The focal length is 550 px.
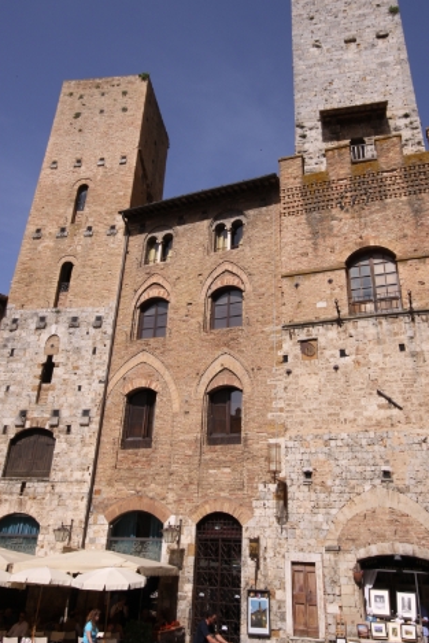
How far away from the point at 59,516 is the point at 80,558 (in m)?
3.42

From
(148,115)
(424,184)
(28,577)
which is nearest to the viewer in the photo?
(28,577)

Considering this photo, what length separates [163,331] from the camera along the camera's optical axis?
676 inches

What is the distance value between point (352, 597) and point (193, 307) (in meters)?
8.46

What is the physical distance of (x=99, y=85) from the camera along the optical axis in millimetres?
22353

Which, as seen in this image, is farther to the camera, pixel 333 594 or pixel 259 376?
pixel 259 376

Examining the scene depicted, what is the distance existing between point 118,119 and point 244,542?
632 inches

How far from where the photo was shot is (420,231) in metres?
14.4

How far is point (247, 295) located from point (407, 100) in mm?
8422

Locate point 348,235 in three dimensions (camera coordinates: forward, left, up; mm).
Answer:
(15148, -3778, 2445)

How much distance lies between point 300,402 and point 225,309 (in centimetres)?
391

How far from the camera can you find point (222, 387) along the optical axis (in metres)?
15.6

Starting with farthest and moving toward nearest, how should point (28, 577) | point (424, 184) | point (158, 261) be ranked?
point (158, 261) > point (424, 184) > point (28, 577)

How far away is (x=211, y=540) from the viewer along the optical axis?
567 inches

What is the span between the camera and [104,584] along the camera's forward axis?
1122cm

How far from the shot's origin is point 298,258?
611 inches

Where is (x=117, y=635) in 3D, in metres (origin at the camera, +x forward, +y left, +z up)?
(11.97, 1.97, -6.33)

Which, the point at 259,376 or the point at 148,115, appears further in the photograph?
the point at 148,115

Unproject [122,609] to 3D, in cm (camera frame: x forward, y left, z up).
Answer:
(1371, 215, -668)

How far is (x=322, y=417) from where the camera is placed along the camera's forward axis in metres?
13.8

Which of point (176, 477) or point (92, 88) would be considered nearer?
point (176, 477)

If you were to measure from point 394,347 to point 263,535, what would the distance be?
216 inches

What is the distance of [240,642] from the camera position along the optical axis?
13.2m
